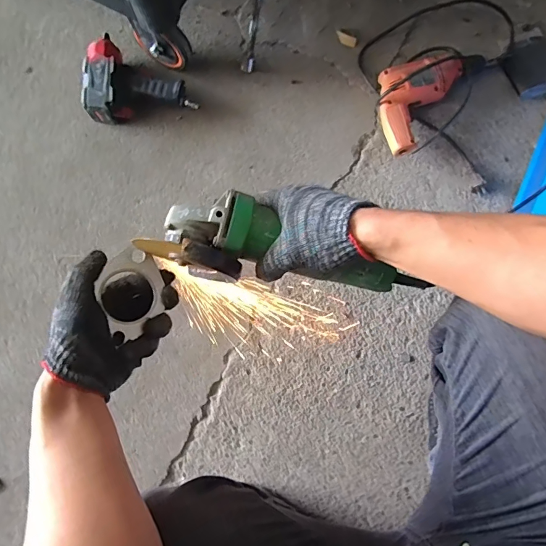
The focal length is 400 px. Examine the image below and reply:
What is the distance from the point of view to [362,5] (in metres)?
0.859

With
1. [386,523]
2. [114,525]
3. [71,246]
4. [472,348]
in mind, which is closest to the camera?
[114,525]

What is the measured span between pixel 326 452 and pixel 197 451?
0.750ft

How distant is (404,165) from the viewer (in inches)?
31.82

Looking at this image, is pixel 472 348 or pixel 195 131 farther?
pixel 195 131

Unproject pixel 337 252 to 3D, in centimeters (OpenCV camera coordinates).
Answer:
(6.0, -1.9, 37.8)

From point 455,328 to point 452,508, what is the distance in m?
0.206

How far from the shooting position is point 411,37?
847mm

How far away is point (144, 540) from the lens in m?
0.285

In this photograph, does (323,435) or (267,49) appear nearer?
(323,435)

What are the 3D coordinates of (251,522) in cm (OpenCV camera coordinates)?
(-1.9, 21.8, 35.4)

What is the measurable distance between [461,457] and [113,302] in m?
0.412

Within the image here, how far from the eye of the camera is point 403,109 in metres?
0.764

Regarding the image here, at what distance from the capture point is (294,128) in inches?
32.57

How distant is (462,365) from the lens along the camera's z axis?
0.408 m

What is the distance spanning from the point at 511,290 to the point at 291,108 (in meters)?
0.646

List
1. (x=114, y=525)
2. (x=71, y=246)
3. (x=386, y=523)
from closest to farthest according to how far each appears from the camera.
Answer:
(x=114, y=525) < (x=386, y=523) < (x=71, y=246)

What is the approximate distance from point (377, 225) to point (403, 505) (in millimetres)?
562

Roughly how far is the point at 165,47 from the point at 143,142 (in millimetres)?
183

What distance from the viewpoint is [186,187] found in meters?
0.808

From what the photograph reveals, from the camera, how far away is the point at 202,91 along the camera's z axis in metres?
0.830

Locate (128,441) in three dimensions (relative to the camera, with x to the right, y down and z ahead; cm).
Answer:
(-25.8, 30.0, 72.1)
